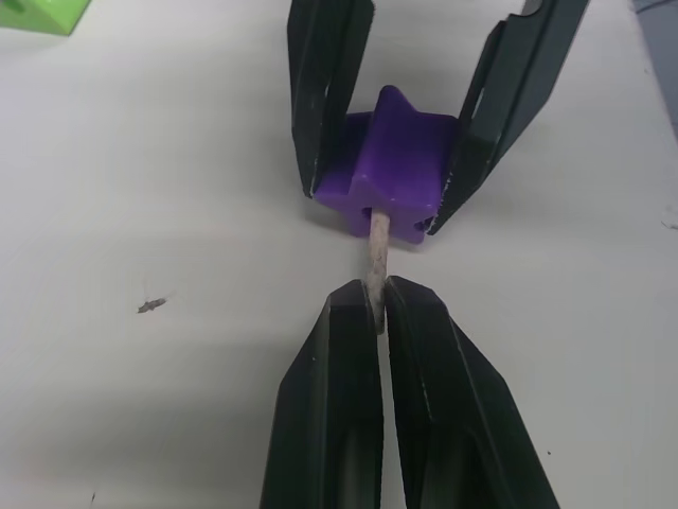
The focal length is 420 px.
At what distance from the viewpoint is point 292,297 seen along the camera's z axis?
0.369 feet

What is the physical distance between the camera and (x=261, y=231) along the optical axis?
4.75 inches

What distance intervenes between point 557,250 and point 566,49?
56mm

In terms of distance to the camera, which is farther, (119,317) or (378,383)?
(119,317)

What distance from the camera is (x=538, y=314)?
0.367ft

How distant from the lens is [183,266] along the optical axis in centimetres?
11.6

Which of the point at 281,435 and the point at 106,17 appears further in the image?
the point at 106,17

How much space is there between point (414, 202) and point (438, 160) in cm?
1.3

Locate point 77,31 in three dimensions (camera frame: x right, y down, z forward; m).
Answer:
(-0.100, -0.085, 0.157)

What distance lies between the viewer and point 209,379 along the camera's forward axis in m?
0.10

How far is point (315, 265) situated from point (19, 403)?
0.08 m

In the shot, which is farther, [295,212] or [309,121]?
[295,212]

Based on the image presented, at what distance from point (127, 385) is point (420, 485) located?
2.97 inches

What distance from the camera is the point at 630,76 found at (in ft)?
0.50

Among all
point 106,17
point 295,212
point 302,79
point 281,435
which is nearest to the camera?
point 281,435

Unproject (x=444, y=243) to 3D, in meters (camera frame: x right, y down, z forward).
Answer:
(0.030, -0.003, 0.120)

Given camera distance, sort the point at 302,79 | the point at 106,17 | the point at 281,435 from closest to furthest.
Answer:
the point at 281,435 < the point at 302,79 < the point at 106,17

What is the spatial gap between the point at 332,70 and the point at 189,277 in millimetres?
65

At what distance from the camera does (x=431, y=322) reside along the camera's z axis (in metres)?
0.07

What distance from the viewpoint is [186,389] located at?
102 millimetres

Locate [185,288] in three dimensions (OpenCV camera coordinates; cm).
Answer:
(-4.1, 0.9, 11.3)

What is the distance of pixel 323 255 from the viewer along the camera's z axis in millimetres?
118

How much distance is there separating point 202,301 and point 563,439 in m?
0.10
